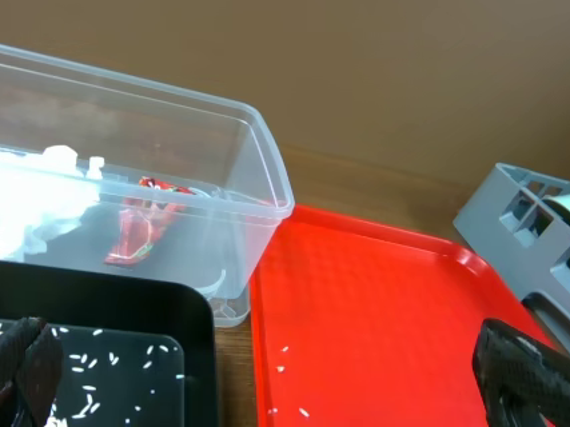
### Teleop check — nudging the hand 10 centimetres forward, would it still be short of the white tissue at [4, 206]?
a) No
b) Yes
b

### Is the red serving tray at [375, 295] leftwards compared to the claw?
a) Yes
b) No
b

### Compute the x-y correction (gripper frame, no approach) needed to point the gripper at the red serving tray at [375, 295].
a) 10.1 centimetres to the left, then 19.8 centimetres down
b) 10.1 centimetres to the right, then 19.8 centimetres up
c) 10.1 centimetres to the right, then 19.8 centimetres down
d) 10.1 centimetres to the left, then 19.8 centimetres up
c

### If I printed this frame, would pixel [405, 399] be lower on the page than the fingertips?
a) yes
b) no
a

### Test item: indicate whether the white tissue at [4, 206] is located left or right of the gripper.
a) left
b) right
a

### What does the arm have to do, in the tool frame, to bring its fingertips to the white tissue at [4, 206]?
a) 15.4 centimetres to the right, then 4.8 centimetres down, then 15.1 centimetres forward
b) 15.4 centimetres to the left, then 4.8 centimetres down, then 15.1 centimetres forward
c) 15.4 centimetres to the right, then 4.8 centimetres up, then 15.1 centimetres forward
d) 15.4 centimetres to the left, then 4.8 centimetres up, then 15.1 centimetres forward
b

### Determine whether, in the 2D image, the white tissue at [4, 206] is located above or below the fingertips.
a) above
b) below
a

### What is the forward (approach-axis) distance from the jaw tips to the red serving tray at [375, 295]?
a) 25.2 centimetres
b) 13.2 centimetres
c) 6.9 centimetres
a

